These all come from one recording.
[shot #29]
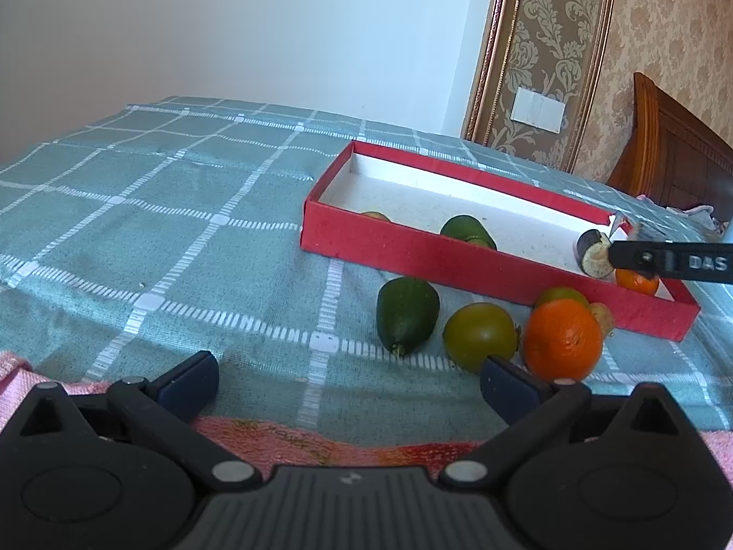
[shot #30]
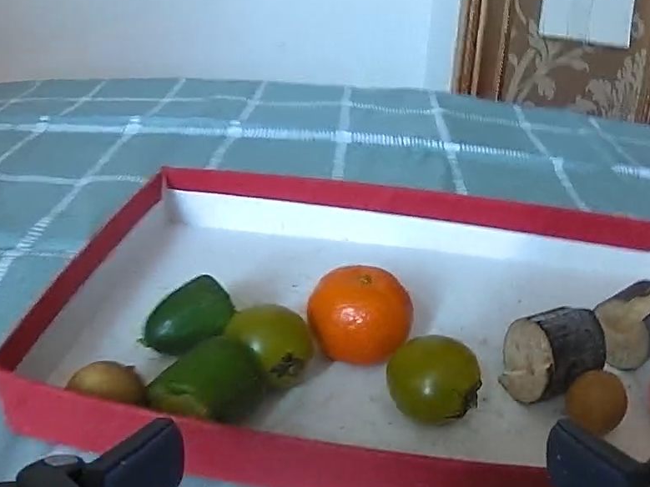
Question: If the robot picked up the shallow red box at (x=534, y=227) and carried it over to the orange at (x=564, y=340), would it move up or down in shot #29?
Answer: Down.

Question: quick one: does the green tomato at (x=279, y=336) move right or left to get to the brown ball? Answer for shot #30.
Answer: Right.

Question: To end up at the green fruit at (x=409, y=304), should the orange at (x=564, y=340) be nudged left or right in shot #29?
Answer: Left.

